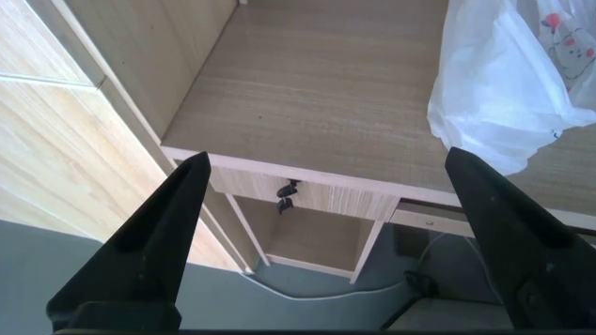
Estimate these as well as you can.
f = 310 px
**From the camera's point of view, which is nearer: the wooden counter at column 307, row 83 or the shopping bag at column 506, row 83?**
the shopping bag

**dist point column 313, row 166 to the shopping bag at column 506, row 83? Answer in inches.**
8.0 inches

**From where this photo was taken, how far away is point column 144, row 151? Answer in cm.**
38.3 centimetres

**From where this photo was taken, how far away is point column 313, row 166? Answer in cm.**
36.3 centimetres

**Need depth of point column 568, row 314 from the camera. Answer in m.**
0.069 metres

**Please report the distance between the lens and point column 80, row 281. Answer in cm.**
7.1 centimetres

